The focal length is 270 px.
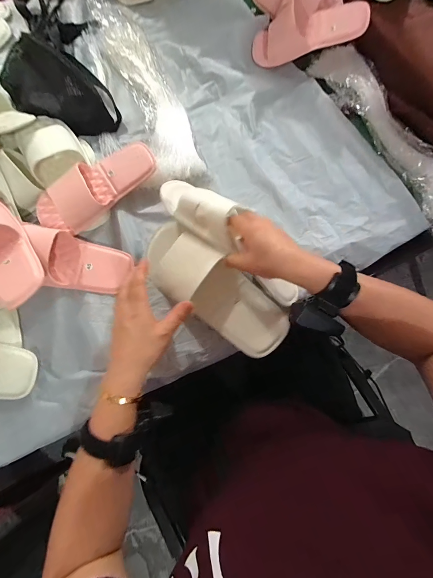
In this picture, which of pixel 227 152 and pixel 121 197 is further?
pixel 227 152

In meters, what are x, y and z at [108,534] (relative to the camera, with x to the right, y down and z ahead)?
(-0.117, 0.264, 0.295)

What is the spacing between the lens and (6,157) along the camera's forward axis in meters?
0.475

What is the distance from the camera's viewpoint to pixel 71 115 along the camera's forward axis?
533mm

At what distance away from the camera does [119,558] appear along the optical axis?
306 mm

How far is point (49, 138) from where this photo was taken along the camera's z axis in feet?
1.632

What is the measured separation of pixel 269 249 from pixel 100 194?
13.22 inches

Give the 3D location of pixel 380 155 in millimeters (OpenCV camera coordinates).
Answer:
(333, -271, 557)

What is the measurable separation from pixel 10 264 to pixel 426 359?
609 millimetres

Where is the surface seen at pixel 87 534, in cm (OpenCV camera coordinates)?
(-13.4, 25.5, 28.5)

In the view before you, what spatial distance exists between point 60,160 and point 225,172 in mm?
317

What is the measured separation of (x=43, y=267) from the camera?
42.7 centimetres

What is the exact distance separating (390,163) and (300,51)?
0.982 ft

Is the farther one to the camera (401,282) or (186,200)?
(401,282)

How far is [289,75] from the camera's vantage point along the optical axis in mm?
606

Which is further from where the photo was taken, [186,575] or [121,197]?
[121,197]

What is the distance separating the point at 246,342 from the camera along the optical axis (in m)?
0.438

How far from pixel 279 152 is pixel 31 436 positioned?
677mm

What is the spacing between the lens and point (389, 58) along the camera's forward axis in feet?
1.776

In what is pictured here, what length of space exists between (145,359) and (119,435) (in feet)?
0.292

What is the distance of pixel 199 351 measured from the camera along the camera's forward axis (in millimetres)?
464

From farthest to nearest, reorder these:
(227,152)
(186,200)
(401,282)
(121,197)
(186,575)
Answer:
(401,282) > (227,152) > (121,197) > (186,200) > (186,575)

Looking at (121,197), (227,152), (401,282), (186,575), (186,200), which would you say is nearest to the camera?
(186,575)
